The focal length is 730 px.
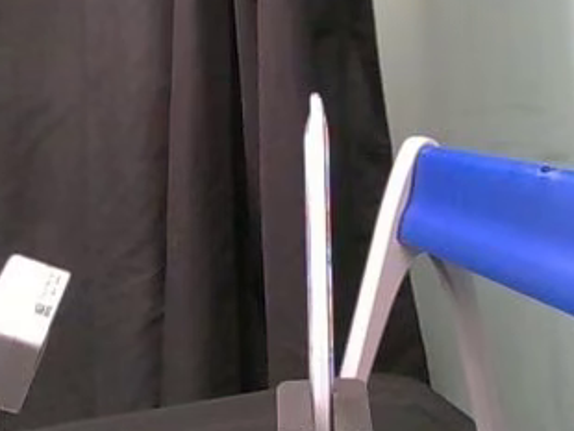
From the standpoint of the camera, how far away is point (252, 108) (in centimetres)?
96.5

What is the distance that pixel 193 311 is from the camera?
1046mm

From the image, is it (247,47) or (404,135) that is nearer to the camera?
(247,47)

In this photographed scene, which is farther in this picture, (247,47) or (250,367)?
(250,367)

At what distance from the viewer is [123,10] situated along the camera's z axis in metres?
1.102

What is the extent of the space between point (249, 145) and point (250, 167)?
0.102 ft

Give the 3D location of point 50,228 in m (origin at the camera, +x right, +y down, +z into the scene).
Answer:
(-0.379, 0.020, 1.172)

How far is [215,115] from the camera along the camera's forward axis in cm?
101.8

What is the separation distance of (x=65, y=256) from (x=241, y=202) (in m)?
0.326

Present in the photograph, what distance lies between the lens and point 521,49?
0.964m

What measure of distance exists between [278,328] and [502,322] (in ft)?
1.197

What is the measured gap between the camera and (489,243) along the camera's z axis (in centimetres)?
42.0

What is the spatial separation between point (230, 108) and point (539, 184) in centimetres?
68.6

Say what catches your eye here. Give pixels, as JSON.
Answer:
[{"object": "thermometer", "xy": [317, 278]}]

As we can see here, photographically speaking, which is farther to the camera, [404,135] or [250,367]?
[404,135]

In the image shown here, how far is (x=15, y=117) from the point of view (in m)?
1.148

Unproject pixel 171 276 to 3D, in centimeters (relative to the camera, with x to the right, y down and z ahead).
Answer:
(-16.7, 8.6, 106.1)

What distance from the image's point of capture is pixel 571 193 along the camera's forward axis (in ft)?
1.195
